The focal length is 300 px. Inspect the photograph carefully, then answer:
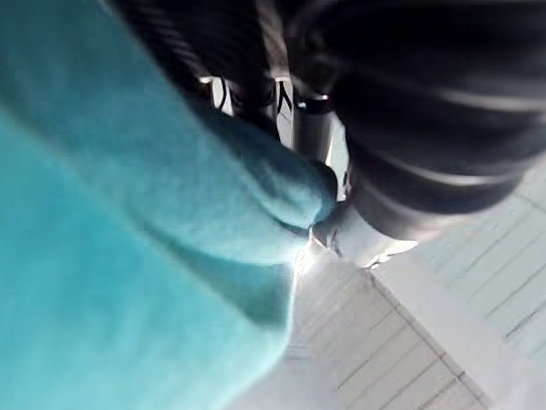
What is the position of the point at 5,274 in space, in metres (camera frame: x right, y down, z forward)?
(-0.046, 0.012, 0.053)

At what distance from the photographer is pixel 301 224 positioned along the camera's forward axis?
7.5cm

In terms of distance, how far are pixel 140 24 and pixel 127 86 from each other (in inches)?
0.63

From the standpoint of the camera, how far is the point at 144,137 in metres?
0.052

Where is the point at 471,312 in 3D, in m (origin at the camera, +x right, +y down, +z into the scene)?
(1.020, 0.552, 1.509)

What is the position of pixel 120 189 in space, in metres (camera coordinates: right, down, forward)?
(-0.021, -0.002, 0.044)

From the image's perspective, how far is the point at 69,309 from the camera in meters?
0.056

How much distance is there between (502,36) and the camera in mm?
36

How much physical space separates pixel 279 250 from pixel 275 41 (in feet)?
0.138

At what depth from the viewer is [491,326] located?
1437mm

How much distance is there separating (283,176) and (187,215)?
0.085ft

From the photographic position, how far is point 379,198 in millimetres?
59

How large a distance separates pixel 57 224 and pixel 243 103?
0.189 feet

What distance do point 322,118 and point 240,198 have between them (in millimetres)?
60

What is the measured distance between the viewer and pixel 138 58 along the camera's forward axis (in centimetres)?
5.3

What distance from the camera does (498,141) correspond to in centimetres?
4.2

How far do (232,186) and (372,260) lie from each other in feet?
0.143

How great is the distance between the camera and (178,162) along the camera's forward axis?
5.2cm
